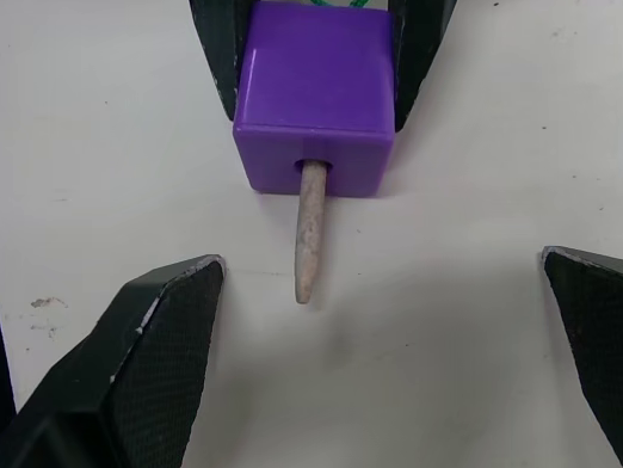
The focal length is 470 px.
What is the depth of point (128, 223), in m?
0.103
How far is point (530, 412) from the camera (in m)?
0.096
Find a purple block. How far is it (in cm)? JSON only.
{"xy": [316, 92], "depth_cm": 8.6}
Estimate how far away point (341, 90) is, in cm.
8.6
